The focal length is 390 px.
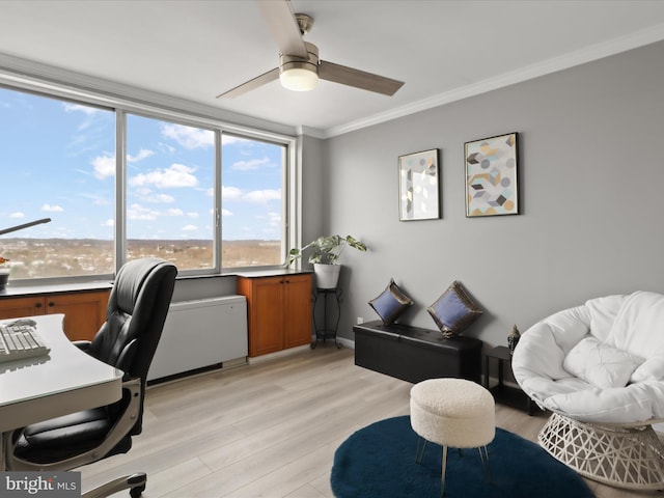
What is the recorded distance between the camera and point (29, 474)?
4.30ft

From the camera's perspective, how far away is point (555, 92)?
3.06 meters

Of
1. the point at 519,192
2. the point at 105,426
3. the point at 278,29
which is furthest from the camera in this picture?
the point at 519,192

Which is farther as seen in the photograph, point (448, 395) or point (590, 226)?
point (590, 226)

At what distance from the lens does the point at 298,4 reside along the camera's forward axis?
7.49 ft

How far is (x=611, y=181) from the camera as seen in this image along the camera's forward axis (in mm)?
2812

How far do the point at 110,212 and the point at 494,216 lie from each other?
3.41 metres

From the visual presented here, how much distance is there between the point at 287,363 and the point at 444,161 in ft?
8.48

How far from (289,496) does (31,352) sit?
136 centimetres

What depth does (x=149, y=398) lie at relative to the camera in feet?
10.5

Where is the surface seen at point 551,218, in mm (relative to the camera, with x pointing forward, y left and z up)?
(3092, -1726, 241)

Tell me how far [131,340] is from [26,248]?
2308 millimetres

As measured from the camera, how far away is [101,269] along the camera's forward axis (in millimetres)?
3506

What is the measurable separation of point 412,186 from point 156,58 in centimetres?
254

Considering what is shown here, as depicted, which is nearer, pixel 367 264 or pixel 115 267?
pixel 115 267

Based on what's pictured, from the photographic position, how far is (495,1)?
2.29 metres

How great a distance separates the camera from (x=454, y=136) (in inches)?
146

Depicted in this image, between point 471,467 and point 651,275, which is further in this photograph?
point 651,275

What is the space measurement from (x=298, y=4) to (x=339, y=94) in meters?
1.45

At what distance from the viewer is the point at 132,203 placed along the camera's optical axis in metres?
3.69

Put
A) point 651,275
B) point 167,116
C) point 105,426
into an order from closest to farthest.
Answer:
point 105,426
point 651,275
point 167,116

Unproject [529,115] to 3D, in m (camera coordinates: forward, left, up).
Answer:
(3.21, -1.61, 1.09)

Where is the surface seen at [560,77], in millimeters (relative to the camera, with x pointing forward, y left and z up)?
(3035, -1766, 1326)
